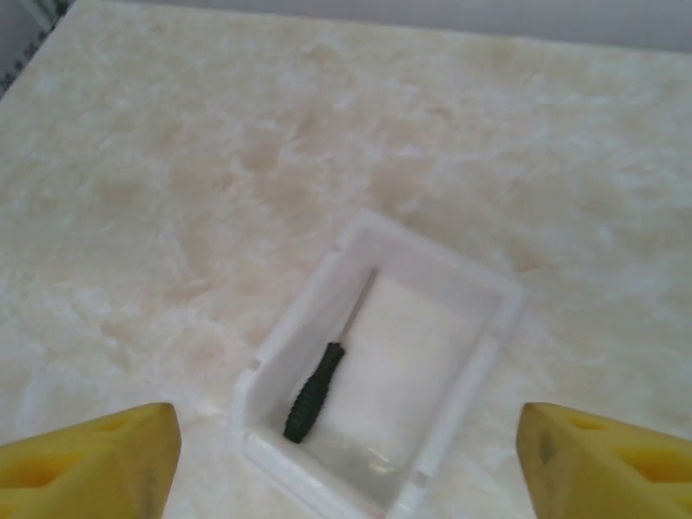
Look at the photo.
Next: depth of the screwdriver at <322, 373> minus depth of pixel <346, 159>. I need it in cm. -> -9.2 cm
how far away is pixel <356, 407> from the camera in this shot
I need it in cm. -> 31.1 cm
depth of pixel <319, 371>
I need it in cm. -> 31.3 cm
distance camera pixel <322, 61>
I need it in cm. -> 46.1 cm
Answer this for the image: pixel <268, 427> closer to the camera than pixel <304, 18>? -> yes
